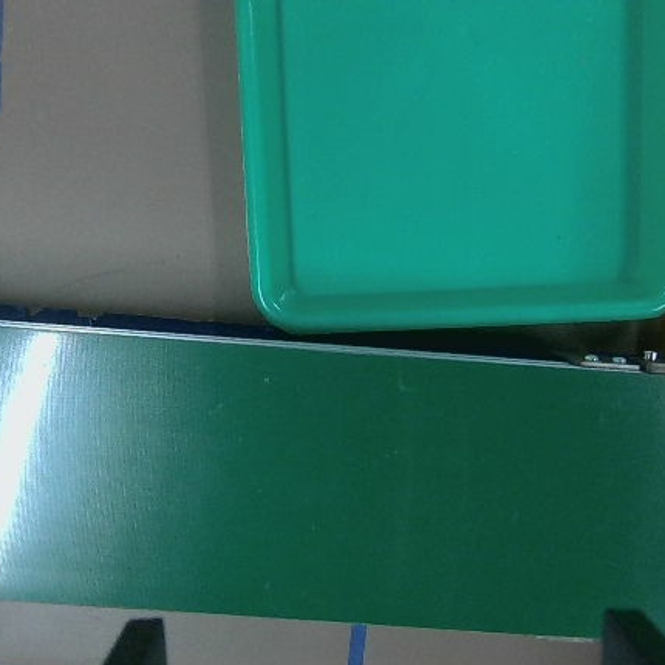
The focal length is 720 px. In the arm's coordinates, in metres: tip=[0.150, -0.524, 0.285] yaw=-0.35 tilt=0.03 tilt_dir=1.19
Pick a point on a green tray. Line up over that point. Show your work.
Green tray: pixel (463, 163)
Going straight down, the gripper lands at: (350, 446)
Offset right in the image ≈ 0.070 m
Offset up in the image ≈ 0.155 m
Image right, in the arm's axes = (cos(yaw), sin(yaw)) = (cos(-0.35), sin(-0.35)) = (0.939, -0.343)
Image up, in the arm's axes = (-sin(yaw), cos(yaw)) = (0.343, 0.939)
Move = offset right * image right + offset up * image up = 0.070 * (0.939, -0.343) + 0.155 * (0.343, 0.939) = (0.119, 0.122) m
Target = tip + move = (0.150, -0.524) + (0.119, 0.122) = (0.269, -0.402) m
Distance to move = sqrt(0.119^2 + 0.122^2) = 0.170 m
Lined up to begin with (within 0.02 m)? 0.170 >= 0.02, so no
